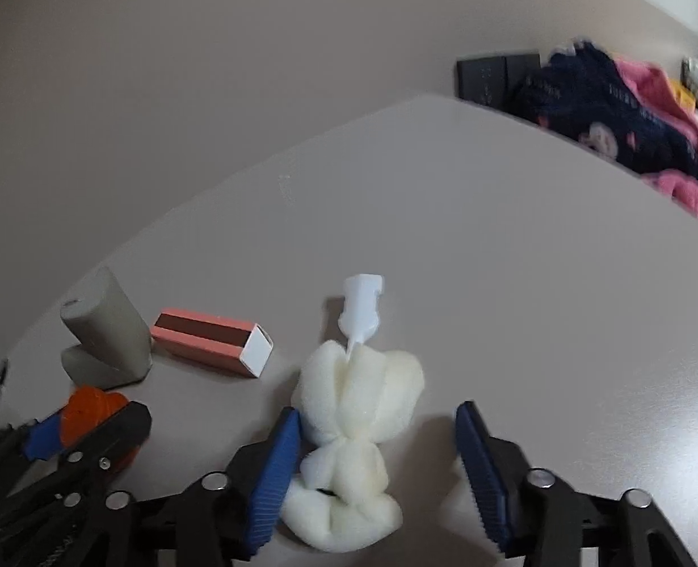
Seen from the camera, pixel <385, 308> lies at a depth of 16.2 centimetres.
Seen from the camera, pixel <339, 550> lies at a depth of 8.6 centimetres.
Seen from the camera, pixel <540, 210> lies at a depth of 18.8 centimetres.
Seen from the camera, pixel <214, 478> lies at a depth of 7.0 centimetres.
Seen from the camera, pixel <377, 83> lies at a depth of 32.6 centimetres.
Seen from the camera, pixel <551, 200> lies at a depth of 19.3 centimetres.
